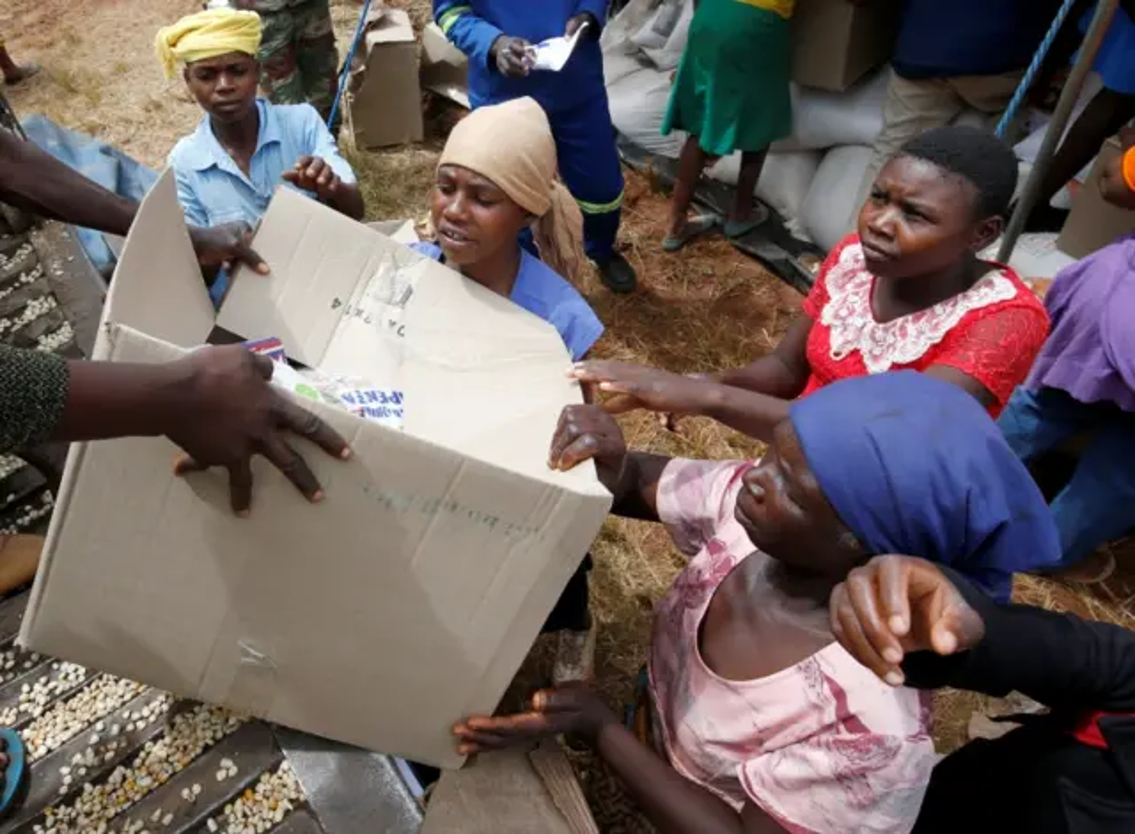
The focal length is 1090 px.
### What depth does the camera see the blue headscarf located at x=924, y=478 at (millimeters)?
The distance from the camera to the blue headscarf located at x=924, y=478 is 1094 mm.

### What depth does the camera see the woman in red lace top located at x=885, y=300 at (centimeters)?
The estimated depth of the woman in red lace top located at x=885, y=300 from the camera is 170.3 cm.

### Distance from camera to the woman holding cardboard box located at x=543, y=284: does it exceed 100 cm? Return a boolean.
True

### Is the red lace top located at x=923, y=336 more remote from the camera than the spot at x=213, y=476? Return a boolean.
True

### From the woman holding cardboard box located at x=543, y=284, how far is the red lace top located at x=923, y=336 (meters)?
The straight-line distance between the woman holding cardboard box located at x=543, y=284 and the red lace top located at x=923, y=336 is 0.583 m.

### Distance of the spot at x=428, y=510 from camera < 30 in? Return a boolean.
False

